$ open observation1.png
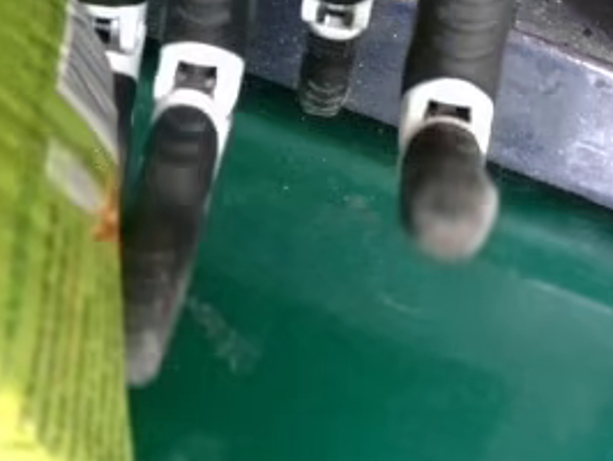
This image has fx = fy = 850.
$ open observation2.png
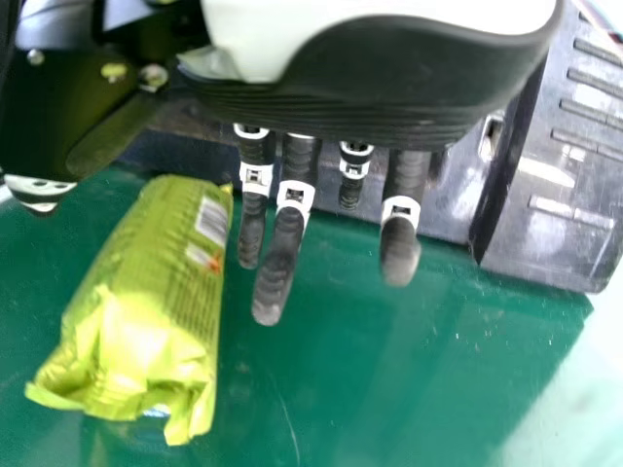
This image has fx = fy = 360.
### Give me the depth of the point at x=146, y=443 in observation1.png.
11.9 cm

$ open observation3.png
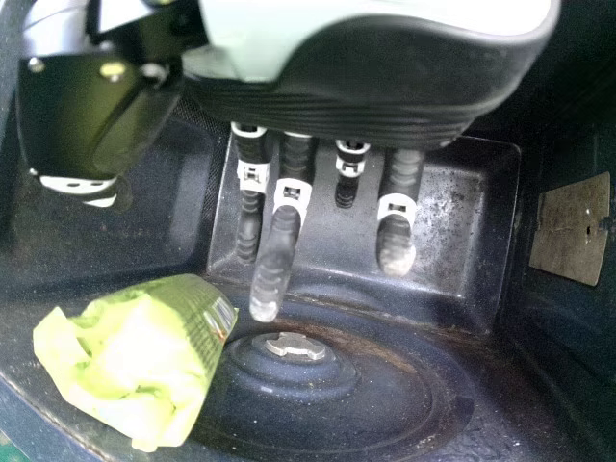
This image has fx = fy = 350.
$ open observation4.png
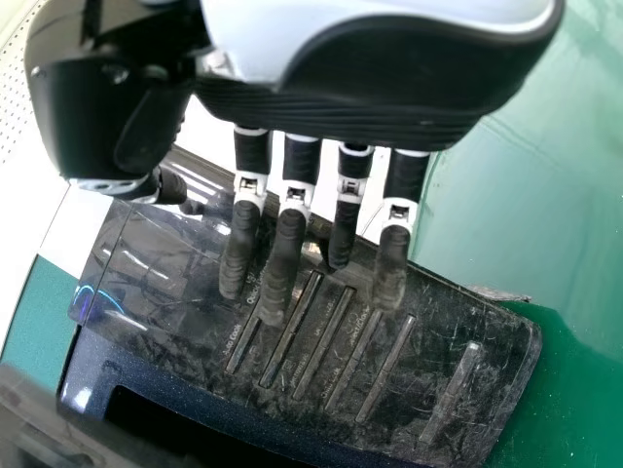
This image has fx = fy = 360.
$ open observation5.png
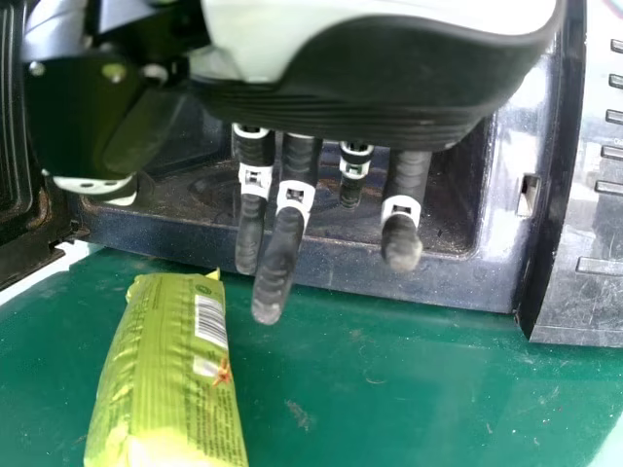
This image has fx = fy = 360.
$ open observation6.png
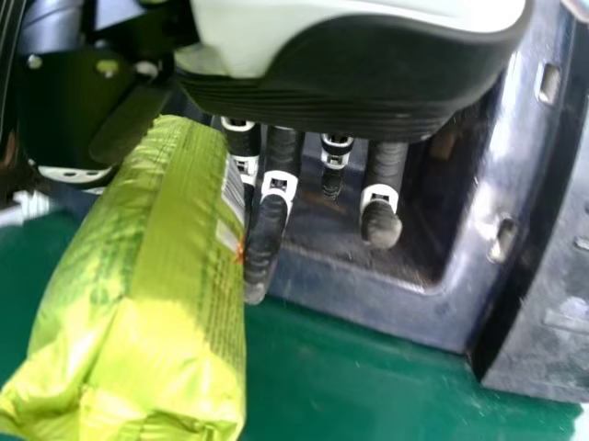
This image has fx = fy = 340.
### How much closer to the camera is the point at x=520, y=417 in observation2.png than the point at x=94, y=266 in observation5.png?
13.1 cm

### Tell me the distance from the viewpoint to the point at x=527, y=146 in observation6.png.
16.1 cm

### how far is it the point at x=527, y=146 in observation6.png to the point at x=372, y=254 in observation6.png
12.0 cm

